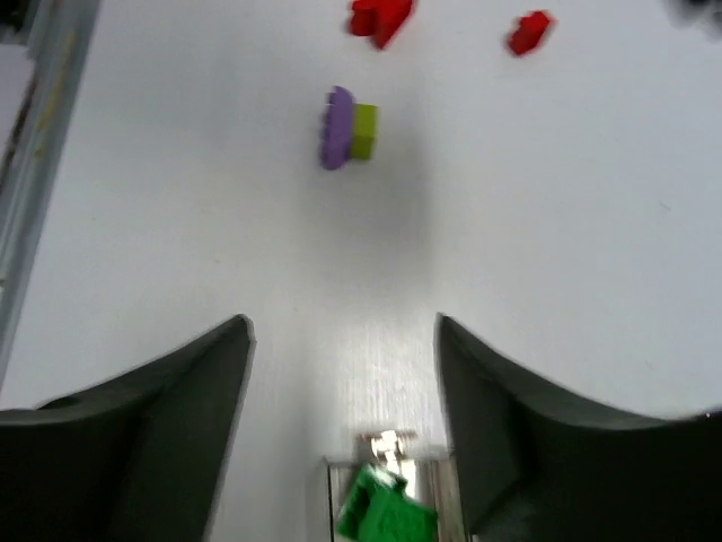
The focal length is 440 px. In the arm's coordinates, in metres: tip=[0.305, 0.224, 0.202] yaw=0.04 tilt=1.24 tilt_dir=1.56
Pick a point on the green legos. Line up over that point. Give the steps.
Green legos: at (384, 514)
Where the gripper would land: (316, 386)
Error right in the picture ≈ 0.041 m
Error up in the picture ≈ -0.079 m
Picture right, in the arm's axes = (cos(yaw), sin(yaw)) = (cos(0.04), sin(0.04)) = (0.999, 0.040)
Picture up, in the arm's axes = (-sin(yaw), cos(yaw)) = (-0.040, 0.999)
Move = error right * picture right + error up * picture up = 0.041 * (0.999, 0.040) + (-0.079) * (-0.040, 0.999) = (0.044, -0.077) m
Target = tip + move = (0.305, 0.224) + (0.044, -0.077) = (0.349, 0.147) m
Length of the move = sqrt(0.044^2 + (-0.077)^2) = 0.089 m
Lined up before moving (within 0.02 m)? 0.089 >= 0.02, so no
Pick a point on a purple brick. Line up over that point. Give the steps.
Purple brick: at (336, 127)
Where the gripper would land: (316, 386)
Error right in the picture ≈ 0.006 m
Error up in the picture ≈ 0.200 m
Picture right, in the arm's axes = (cos(yaw), sin(yaw)) = (cos(0.04), sin(0.04)) = (0.999, 0.040)
Picture up, in the arm's axes = (-sin(yaw), cos(yaw)) = (-0.040, 0.999)
Move = error right * picture right + error up * picture up = 0.006 * (0.999, 0.040) + 0.200 * (-0.040, 0.999) = (-0.002, 0.200) m
Target = tip + move = (0.305, 0.224) + (-0.002, 0.200) = (0.303, 0.424) m
Length of the move = sqrt((-0.002)^2 + 0.200^2) = 0.200 m
Lined up before moving (within 0.02 m)? 0.200 >= 0.02, so no
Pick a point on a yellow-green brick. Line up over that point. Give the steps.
Yellow-green brick: at (363, 129)
Where the gripper would land: (316, 386)
Error right in the picture ≈ 0.028 m
Error up in the picture ≈ 0.200 m
Picture right, in the arm's axes = (cos(yaw), sin(yaw)) = (cos(0.04), sin(0.04)) = (0.999, 0.040)
Picture up, in the arm's axes = (-sin(yaw), cos(yaw)) = (-0.040, 0.999)
Move = error right * picture right + error up * picture up = 0.028 * (0.999, 0.040) + 0.200 * (-0.040, 0.999) = (0.020, 0.201) m
Target = tip + move = (0.305, 0.224) + (0.020, 0.201) = (0.325, 0.425) m
Length of the move = sqrt(0.020^2 + 0.201^2) = 0.202 m
Lined up before moving (within 0.02 m)? 0.202 >= 0.02, so no
